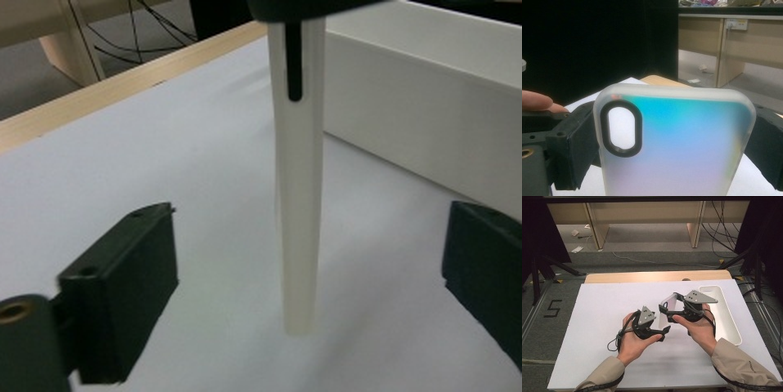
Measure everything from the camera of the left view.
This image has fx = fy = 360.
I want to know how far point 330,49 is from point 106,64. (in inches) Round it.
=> Looks like 79 inches.
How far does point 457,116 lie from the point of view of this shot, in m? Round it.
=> The camera is 0.23 meters from point 457,116.
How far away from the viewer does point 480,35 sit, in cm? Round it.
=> 27 centimeters, roughly.
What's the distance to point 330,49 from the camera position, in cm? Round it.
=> About 27 centimeters from the camera.
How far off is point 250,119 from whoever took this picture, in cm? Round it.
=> I'd estimate 35 centimeters.
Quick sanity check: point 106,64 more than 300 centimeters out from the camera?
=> no
